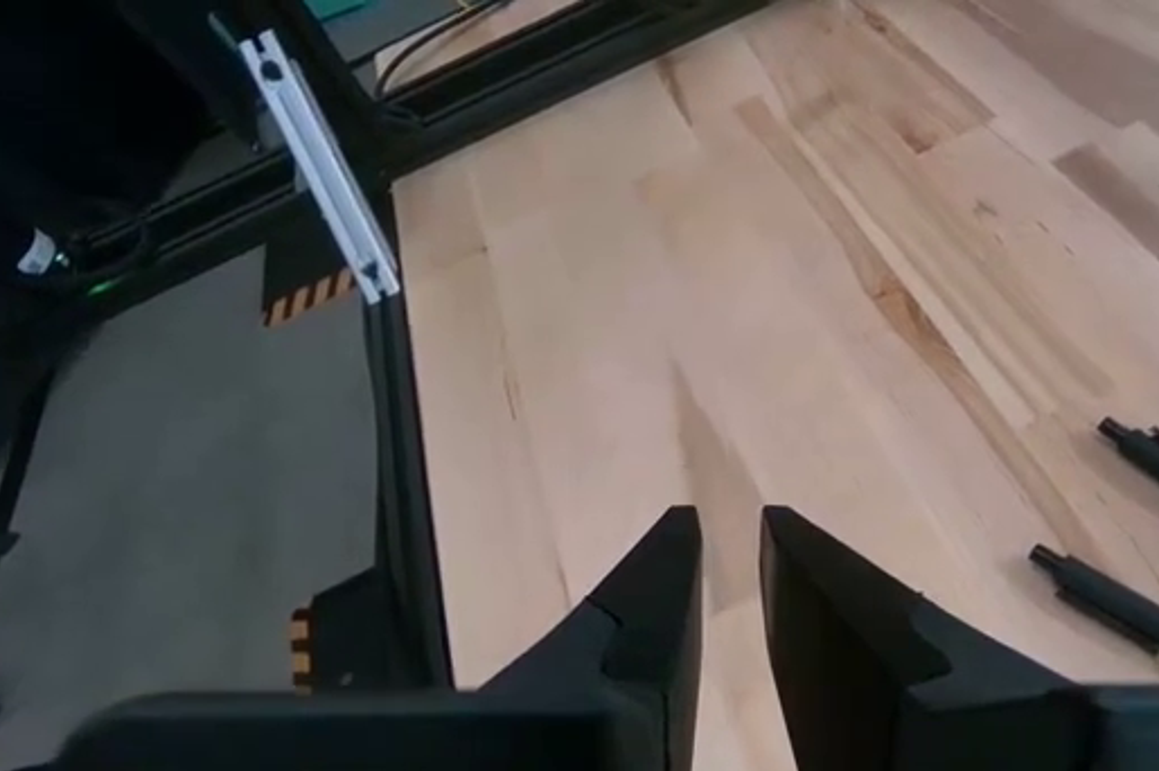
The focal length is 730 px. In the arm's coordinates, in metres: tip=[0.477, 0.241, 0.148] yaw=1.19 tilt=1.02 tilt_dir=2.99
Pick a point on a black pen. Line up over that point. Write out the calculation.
Black pen: at (1148, 449)
Spot straight below the gripper: (873, 729)
Gap right in the image ≈ 0.101 m
Gap up in the image ≈ 0.078 m
Image right, in the arm's axes = (cos(yaw), sin(yaw)) = (cos(1.19), sin(1.19)) = (0.372, 0.928)
Image up, in the arm's axes = (-sin(yaw), cos(yaw)) = (-0.928, 0.372)
Move = gap right × image right + gap up × image up = 0.101 × (0.372, 0.928) + 0.078 × (-0.928, 0.372) = (-0.035, 0.123) m
Target = tip + move = (0.477, 0.241) + (-0.035, 0.123) = (0.442, 0.364) m
Distance to move = √((-0.035)² + 0.123²) = 0.128 m
Lined up before the move (within 0.02 m)? 0.128 ≥ 0.02, so no
